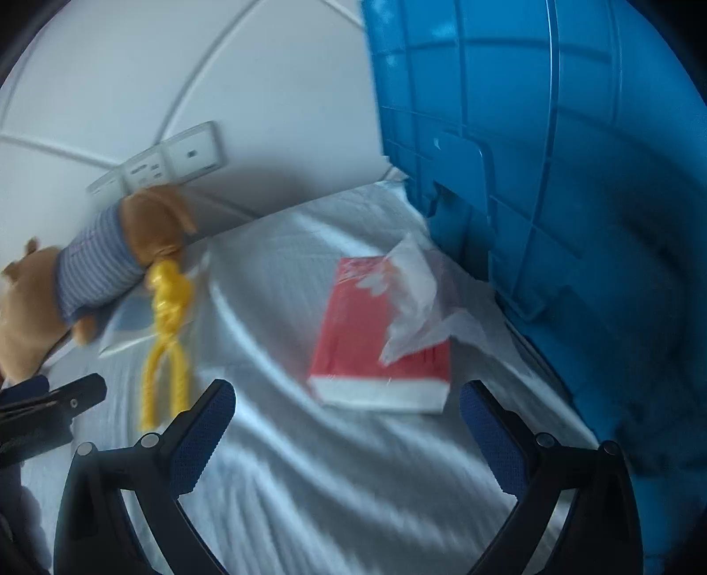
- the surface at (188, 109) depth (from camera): 0.290 m
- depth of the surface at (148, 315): 0.249 m
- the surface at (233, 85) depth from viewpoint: 0.296 m
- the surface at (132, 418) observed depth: 0.164 m
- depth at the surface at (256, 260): 0.288 m
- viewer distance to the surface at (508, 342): 0.171 m
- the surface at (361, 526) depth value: 0.112 m
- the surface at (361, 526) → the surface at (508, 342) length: 0.155 m
